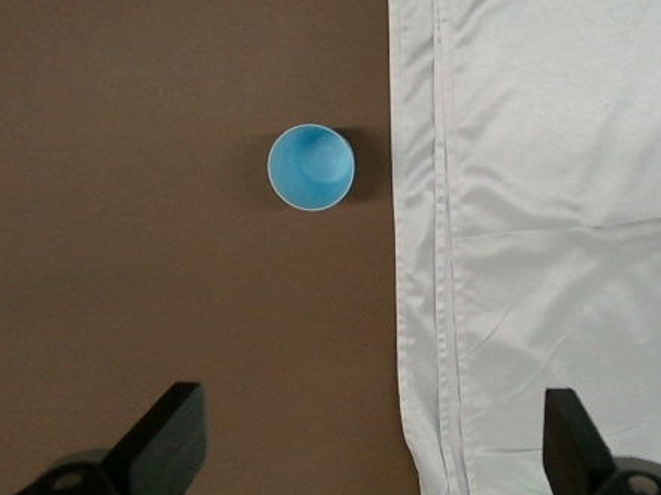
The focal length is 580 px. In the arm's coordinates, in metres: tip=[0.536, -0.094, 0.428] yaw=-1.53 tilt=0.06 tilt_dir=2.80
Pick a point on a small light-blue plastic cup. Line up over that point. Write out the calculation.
Small light-blue plastic cup: at (309, 160)
Going straight down, the gripper lands at: (410, 197)
Gap right in the image ~ -0.102 m
Gap up in the image ~ 0.040 m
Image right, in the arm's axes = (cos(yaw), sin(yaw)) = (cos(-1.53), sin(-1.53)) = (0.041, -0.999)
Image up, in the arm's axes = (-sin(yaw), cos(yaw)) = (0.999, 0.041)
Move = gap right * image right + gap up * image up = -0.102 * (0.041, -0.999) + 0.040 * (0.999, 0.041) = (0.036, 0.104) m
Target = tip + move = (0.536, -0.094) + (0.036, 0.104) = (0.572, 0.010) m
Distance to move = sqrt(0.036**2 + 0.104**2) = 0.110 m
Already lined up (within 0.02 m)? 0.110 >= 0.02, so no
